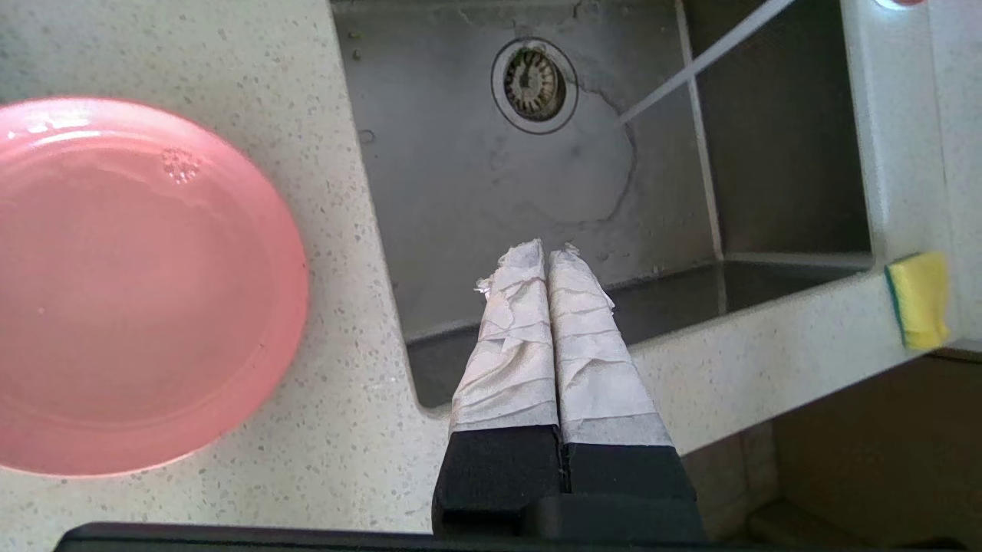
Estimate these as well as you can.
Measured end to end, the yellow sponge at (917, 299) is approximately 9.9 cm.
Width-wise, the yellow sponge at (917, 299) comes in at 5.5 cm.
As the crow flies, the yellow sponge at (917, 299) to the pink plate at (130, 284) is 65.8 cm.
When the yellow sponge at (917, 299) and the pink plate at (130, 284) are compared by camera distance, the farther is the yellow sponge.
